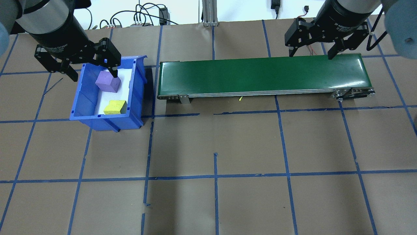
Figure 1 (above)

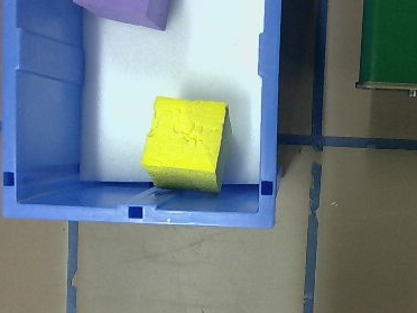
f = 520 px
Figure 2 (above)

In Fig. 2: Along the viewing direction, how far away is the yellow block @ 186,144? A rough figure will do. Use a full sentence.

The camera sees the yellow block @ 186,144 at a depth of 42 cm.

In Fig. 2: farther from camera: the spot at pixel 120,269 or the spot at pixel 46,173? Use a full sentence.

Comparing the spot at pixel 46,173 and the spot at pixel 120,269, the more distant object is the spot at pixel 120,269.

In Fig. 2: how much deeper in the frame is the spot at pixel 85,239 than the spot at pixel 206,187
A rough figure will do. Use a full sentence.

Measured from the camera, the spot at pixel 85,239 sits behind the spot at pixel 206,187 by 11 cm.

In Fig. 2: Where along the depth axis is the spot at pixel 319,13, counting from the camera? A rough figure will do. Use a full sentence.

Measured from the camera, the spot at pixel 319,13 is 49 cm away.

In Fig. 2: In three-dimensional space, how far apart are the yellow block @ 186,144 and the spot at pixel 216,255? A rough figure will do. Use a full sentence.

The real-world distance between the yellow block @ 186,144 and the spot at pixel 216,255 is approximately 15 cm.

